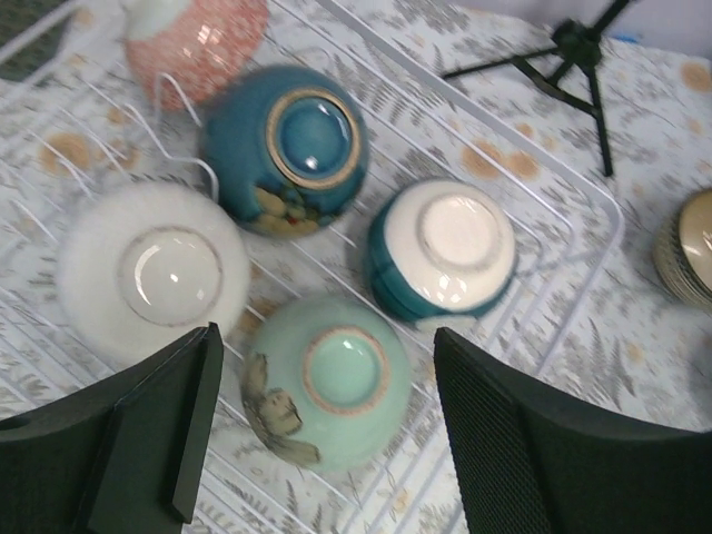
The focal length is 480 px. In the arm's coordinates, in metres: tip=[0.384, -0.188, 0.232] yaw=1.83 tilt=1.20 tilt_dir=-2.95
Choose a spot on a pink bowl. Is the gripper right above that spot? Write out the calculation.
Pink bowl: at (196, 40)
Where the gripper would land: (287, 378)
Gap right in the picture ≈ -0.069 m
Gap up in the picture ≈ 0.213 m
Picture right, in the arm's axes = (cos(yaw), sin(yaw)) = (cos(1.83), sin(1.83)) = (-0.256, 0.967)
Picture up, in the arm's axes = (-sin(yaw), cos(yaw)) = (-0.967, -0.256)
Move = gap right × picture right + gap up × picture up = -0.069 × (-0.256, 0.967) + 0.213 × (-0.967, -0.256) = (-0.188, -0.121) m
Goal = tip + move = (0.384, -0.188) + (-0.188, -0.121) = (0.196, -0.309) m
Distance to move = √((-0.188)² + (-0.121)²) = 0.224 m
Lined up (within 0.02 m)? 0.224 ≥ 0.02, so no
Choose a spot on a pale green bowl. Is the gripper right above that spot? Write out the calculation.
Pale green bowl: at (329, 379)
Where the gripper would land: (287, 378)
Gap right in the picture ≈ 0.024 m
Gap up in the picture ≈ -0.001 m
Picture right, in the arm's axes = (cos(yaw), sin(yaw)) = (cos(1.83), sin(1.83)) = (-0.256, 0.967)
Picture up, in the arm's axes = (-sin(yaw), cos(yaw)) = (-0.967, -0.256)
Move = gap right × picture right + gap up × picture up = 0.024 × (-0.256, 0.967) + (-0.001) × (-0.967, -0.256) = (-0.005, 0.023) m
Goal = tip + move = (0.384, -0.188) + (-0.005, 0.023) = (0.379, -0.165) m
Distance to move = √((-0.005)² + 0.023²) = 0.024 m
Lined up (within 0.02 m)? 0.024 ≥ 0.02, so no
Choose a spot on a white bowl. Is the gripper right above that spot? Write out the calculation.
White bowl: at (157, 272)
Where the gripper would land: (287, 378)
Gap right in the picture ≈ -0.073 m
Gap up in the picture ≈ 0.049 m
Picture right, in the arm's axes = (cos(yaw), sin(yaw)) = (cos(1.83), sin(1.83)) = (-0.256, 0.967)
Picture up, in the arm's axes = (-sin(yaw), cos(yaw)) = (-0.967, -0.256)
Move = gap right × picture right + gap up × picture up = -0.073 × (-0.256, 0.967) + 0.049 × (-0.967, -0.256) = (-0.029, -0.083) m
Goal = tip + move = (0.384, -0.188) + (-0.029, -0.083) = (0.355, -0.271) m
Distance to move = √((-0.029)² + (-0.083)²) = 0.088 m
Lined up (within 0.02 m)? 0.088 ≥ 0.02, so no
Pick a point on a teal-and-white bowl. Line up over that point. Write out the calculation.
Teal-and-white bowl: at (444, 250)
Where the gripper would land: (287, 378)
Gap right in the picture ≈ 0.097 m
Gap up in the picture ≈ 0.081 m
Picture right, in the arm's axes = (cos(yaw), sin(yaw)) = (cos(1.83), sin(1.83)) = (-0.256, 0.967)
Picture up, in the arm's axes = (-sin(yaw), cos(yaw)) = (-0.967, -0.256)
Move = gap right × picture right + gap up × picture up = 0.097 × (-0.256, 0.967) + 0.081 × (-0.967, -0.256) = (-0.103, 0.073) m
Goal = tip + move = (0.384, -0.188) + (-0.103, 0.073) = (0.281, -0.115) m
Distance to move = √((-0.103)² + 0.073²) = 0.126 m
Lined up before the move (within 0.02 m)? 0.126 ≥ 0.02, so no
